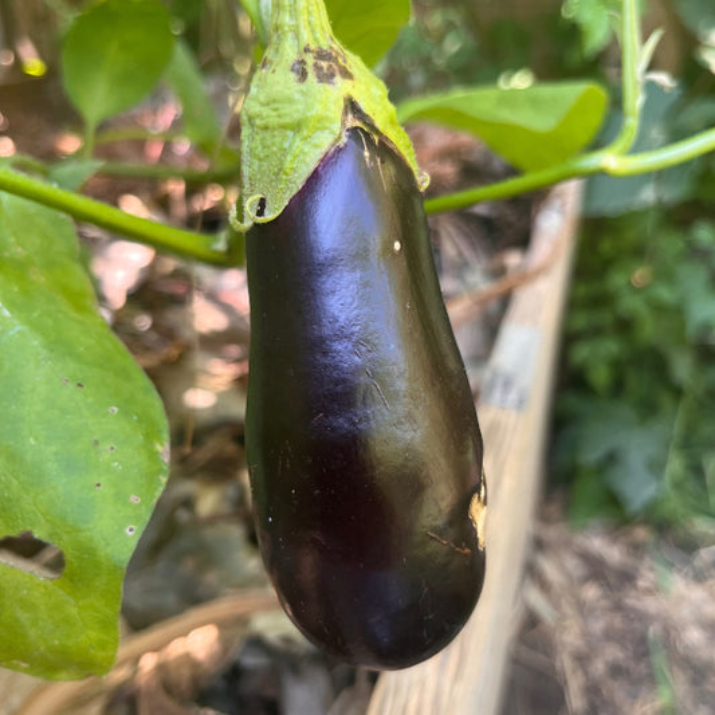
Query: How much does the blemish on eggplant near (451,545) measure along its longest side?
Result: roughly 14 millimeters
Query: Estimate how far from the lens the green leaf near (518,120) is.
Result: roughly 467 millimeters
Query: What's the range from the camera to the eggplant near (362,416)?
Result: roughly 300 millimeters
